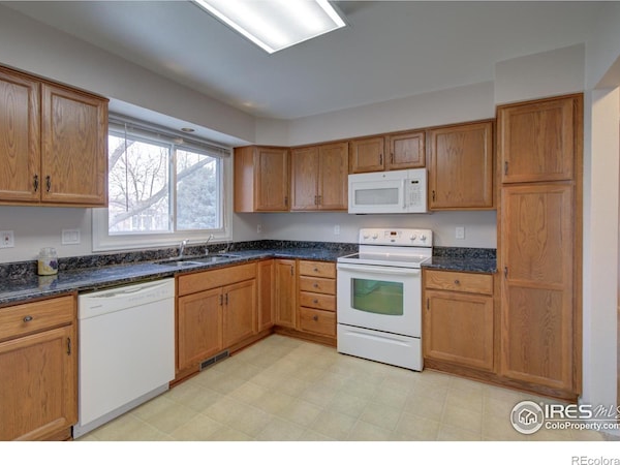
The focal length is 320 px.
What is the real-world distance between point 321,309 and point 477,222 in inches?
65.9

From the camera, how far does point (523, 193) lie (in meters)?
2.24

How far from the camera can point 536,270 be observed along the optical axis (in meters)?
2.22

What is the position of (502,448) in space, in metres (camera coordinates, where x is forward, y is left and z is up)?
(0.77, -0.47, -0.52)

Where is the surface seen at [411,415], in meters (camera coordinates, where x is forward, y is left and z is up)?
(2.03, -0.65, -1.17)

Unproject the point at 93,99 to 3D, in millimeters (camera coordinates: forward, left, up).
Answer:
(2072, 1431, 879)

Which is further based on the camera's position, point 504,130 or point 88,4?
point 504,130

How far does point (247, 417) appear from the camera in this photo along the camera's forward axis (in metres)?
1.99

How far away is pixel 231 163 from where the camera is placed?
12.0 ft

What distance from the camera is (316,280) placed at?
3.14 metres

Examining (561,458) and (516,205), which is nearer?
(561,458)

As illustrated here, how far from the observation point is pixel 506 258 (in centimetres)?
230

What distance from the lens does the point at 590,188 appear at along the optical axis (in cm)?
199

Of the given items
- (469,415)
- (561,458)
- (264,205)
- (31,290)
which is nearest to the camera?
(561,458)

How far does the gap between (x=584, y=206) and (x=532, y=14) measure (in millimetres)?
1206

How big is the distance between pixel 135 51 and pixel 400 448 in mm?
2592

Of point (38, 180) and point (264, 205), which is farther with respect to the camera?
point (264, 205)

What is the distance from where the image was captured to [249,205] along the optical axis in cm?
356

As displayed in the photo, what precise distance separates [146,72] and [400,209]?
235 centimetres

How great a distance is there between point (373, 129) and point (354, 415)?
2468 mm

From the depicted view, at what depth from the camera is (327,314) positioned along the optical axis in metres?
3.08

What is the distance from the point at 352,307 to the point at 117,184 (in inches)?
89.7

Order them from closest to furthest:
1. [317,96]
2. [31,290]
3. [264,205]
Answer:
[31,290] → [317,96] → [264,205]
